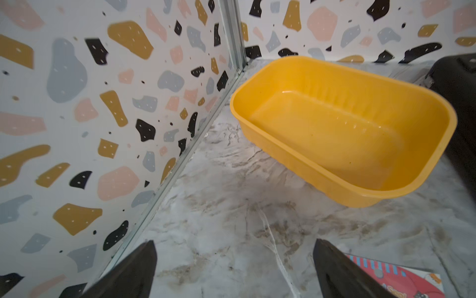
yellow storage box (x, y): (335, 134)
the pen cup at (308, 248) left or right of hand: pen cup not found
